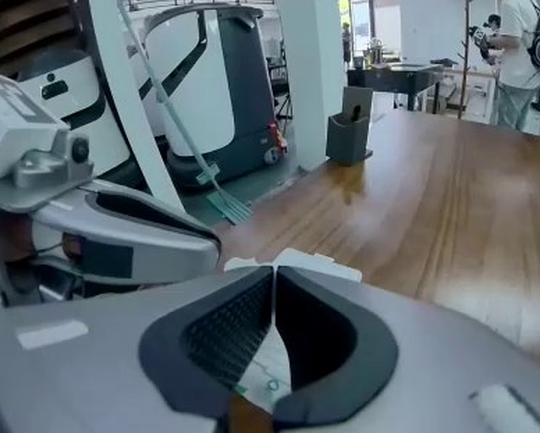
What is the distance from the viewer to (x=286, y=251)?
23.7cm

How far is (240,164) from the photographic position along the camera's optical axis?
4.157ft

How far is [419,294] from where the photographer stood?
21.4 centimetres

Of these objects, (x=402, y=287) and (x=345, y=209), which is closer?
(x=402, y=287)

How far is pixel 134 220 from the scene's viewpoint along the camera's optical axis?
0.110 m

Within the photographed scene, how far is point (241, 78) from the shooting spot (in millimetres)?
1005

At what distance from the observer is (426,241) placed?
10.25 inches

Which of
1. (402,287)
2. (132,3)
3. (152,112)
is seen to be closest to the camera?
(402,287)

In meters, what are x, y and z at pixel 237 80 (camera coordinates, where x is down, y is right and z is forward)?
(-0.750, -0.191, 0.996)

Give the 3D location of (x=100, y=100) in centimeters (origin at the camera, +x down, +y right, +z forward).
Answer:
(-66.0, -109.0, 97.9)

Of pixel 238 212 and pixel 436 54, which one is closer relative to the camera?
pixel 238 212

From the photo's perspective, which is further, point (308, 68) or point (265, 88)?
point (265, 88)

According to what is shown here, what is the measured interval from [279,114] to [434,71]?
1427 millimetres

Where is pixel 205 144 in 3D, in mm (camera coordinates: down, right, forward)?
(-398, -372, 1110)

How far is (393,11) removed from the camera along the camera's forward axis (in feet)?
10.026

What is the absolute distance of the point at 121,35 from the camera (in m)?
0.448

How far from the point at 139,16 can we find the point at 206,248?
6.379 m

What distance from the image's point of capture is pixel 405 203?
0.322m

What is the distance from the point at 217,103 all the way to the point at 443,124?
3.464 feet

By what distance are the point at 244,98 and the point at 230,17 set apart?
46.7cm

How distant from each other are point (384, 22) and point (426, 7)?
4.025 ft

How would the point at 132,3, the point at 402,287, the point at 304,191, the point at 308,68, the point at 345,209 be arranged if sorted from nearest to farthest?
the point at 402,287, the point at 345,209, the point at 304,191, the point at 308,68, the point at 132,3

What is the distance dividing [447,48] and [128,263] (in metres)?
5.764
